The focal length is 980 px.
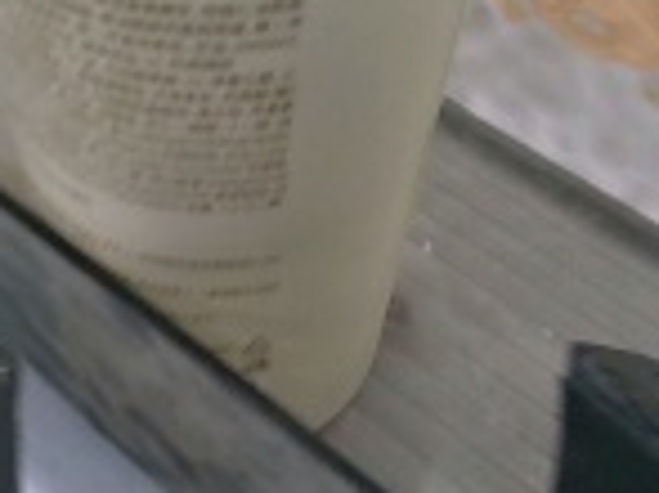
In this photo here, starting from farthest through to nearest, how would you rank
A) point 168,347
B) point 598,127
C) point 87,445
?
point 598,127 > point 87,445 > point 168,347

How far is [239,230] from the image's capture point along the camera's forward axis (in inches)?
6.16

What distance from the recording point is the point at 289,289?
172 mm

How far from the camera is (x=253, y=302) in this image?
0.172 m

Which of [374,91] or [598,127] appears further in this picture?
[598,127]

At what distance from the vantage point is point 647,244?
10.98 inches

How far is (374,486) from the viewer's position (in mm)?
145

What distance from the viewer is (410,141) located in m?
0.161

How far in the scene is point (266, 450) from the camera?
6.30 inches

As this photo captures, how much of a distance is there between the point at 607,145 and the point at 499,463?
97 millimetres

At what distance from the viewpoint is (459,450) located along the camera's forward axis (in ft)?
0.771

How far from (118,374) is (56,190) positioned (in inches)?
1.75

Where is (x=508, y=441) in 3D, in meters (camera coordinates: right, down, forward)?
(0.042, 0.047, 0.238)

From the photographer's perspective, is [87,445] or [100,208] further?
[87,445]

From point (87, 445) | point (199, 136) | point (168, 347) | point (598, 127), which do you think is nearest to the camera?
point (199, 136)

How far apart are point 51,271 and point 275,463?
0.180 feet

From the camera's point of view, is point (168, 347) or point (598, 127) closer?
point (168, 347)

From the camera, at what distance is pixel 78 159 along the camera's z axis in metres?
0.151

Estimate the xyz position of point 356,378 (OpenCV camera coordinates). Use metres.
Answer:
(0.006, 0.031, 0.229)

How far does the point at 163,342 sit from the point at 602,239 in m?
0.157

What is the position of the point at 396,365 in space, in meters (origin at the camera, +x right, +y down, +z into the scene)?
(0.016, 0.030, 0.248)

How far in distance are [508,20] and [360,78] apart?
148 mm

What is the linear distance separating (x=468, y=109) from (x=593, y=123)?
0.040 m
